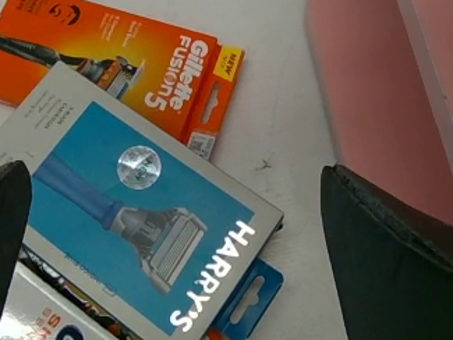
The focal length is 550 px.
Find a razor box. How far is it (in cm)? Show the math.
Position in the image: (156, 233)
Endpoints: (10, 116), (231, 292)
Size in pixels = sqrt((231 - 10)**2 + (292 - 116)**2) = 283 px
Actual size ~ 18.7 cm
Depth = focal length * actual size / size in pixels = 550 * 18.7 / 283 = 36.3 cm
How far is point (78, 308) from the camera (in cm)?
34.1
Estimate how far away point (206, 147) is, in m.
0.40
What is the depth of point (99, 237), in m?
0.34
